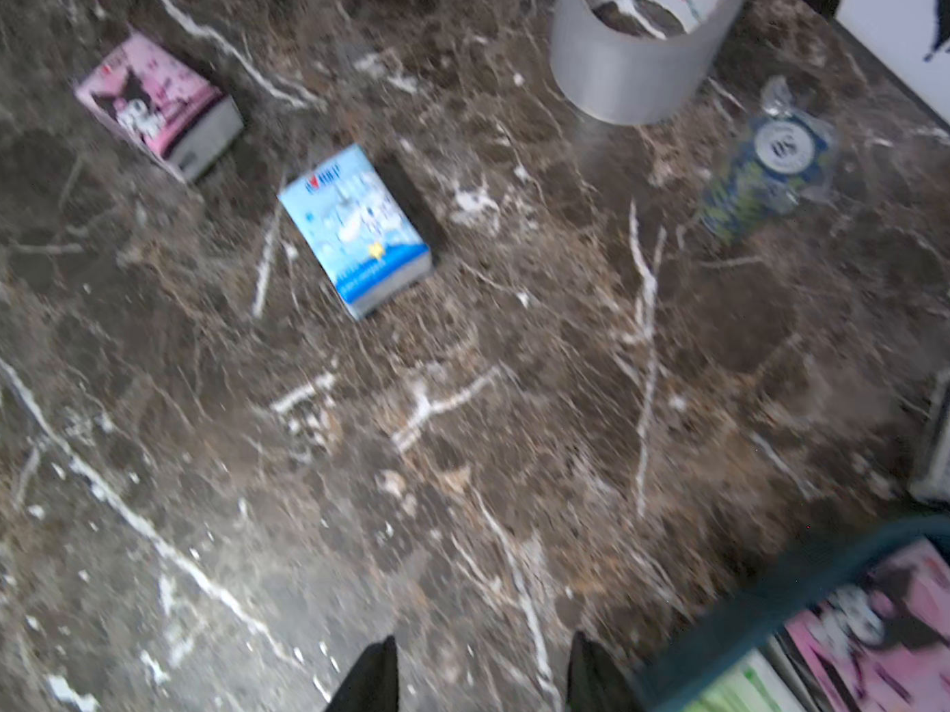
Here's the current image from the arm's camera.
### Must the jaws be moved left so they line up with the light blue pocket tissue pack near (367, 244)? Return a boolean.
True

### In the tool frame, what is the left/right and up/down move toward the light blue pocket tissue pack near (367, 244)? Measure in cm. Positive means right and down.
(-6.1, -4.6)

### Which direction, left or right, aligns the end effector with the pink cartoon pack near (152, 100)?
left

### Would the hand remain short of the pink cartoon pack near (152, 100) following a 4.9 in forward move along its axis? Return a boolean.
True

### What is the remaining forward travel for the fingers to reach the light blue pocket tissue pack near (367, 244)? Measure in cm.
19.1

